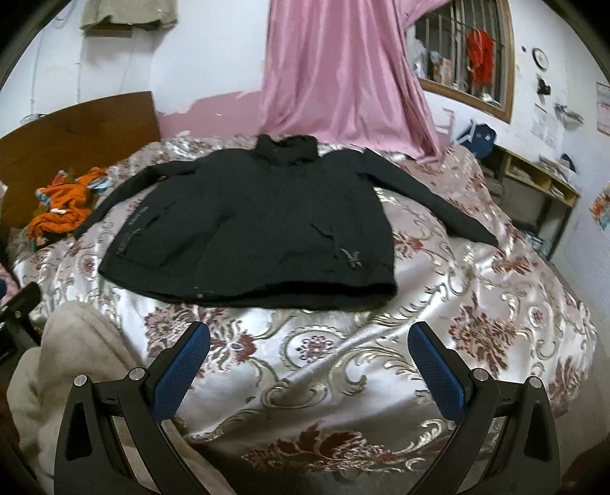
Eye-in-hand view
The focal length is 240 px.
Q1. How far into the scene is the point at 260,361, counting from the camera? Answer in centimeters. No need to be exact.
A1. That's 28 centimeters.

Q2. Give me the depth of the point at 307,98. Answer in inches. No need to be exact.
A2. Roughly 46 inches from the viewpoint.

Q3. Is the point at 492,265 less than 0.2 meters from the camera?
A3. nope

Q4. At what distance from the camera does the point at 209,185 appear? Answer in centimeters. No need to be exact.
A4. Around 56 centimeters.

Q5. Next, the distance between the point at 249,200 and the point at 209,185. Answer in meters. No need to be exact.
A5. About 0.19 meters apart.

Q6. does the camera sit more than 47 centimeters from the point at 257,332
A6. nope

